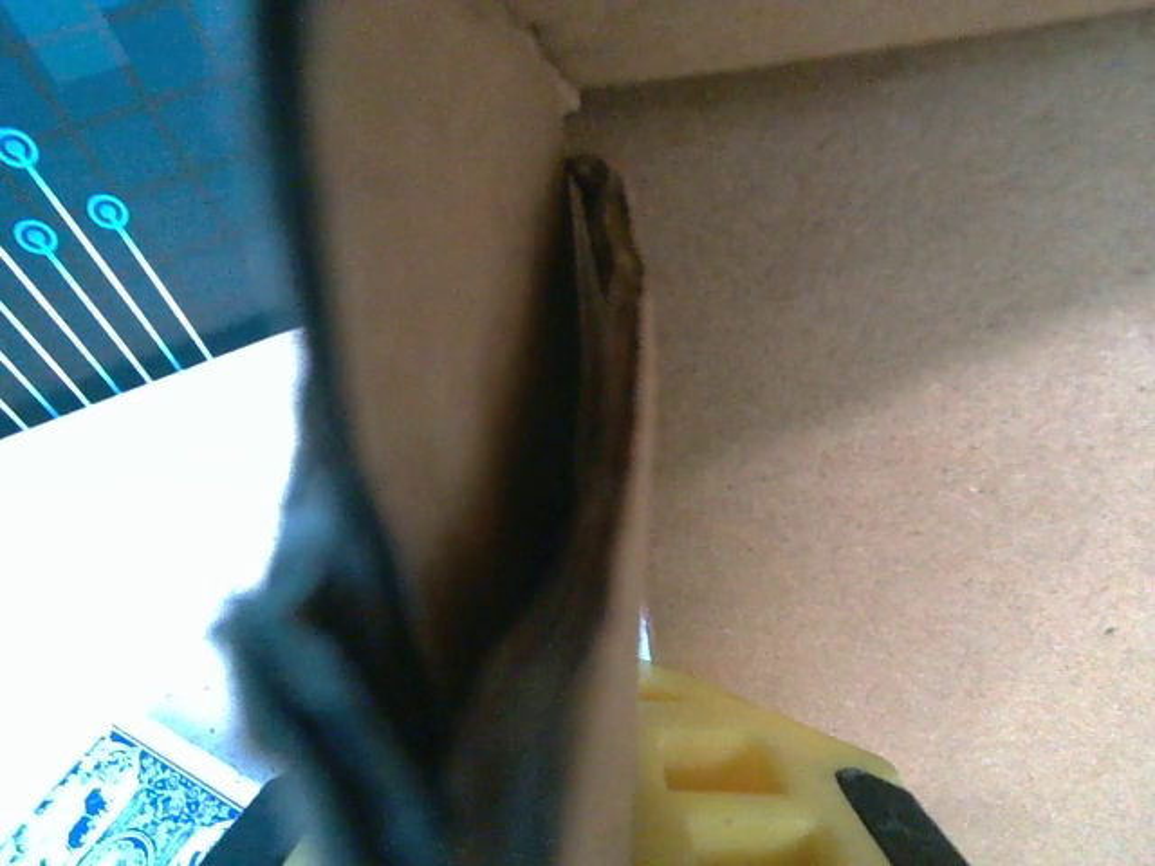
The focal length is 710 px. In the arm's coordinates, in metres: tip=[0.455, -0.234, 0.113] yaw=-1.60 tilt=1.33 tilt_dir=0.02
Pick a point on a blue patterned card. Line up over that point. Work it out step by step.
Blue patterned card: pixel (130, 807)
Going straight down, the gripper lands: below the image
Error right in the image ≈ -0.140 m
Error up in the image ≈ 0.024 m
Image right, in the arm's axes = (cos(yaw), sin(yaw)) = (cos(-1.60), sin(-1.60)) = (-0.029, -1.000)
Image up, in the arm's axes = (-sin(yaw), cos(yaw)) = (1.000, -0.029)
Move = error right × image right + error up × image up = -0.140 × (-0.029, -1.000) + 0.024 × (1.000, -0.029) = (0.028, 0.139) m
New position = tip + move = (0.455, -0.234) + (0.028, 0.139) = (0.483, -0.095) m
Distance to move = √(0.028² + 0.139²) = 0.142 m
Lined up before moving (within 0.02 m)? 0.142 ≥ 0.02, so no
